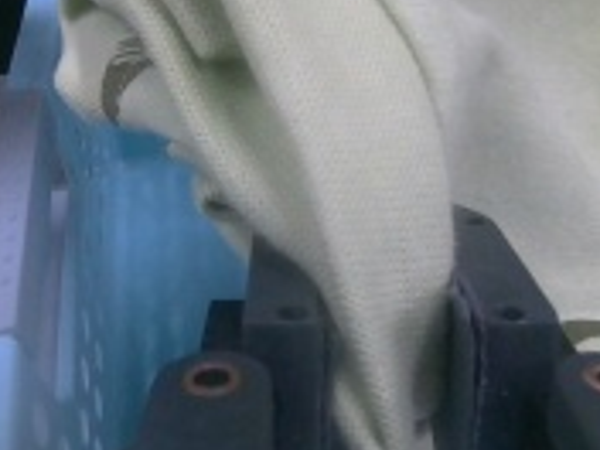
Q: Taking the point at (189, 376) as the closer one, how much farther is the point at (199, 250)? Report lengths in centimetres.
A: 21.1 cm.
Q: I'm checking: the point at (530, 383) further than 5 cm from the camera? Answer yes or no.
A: Yes.
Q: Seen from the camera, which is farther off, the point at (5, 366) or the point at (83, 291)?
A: The point at (83, 291).
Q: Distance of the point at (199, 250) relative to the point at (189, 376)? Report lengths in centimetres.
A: 21.3 cm.
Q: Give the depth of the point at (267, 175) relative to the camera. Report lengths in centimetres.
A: 9.1 cm.
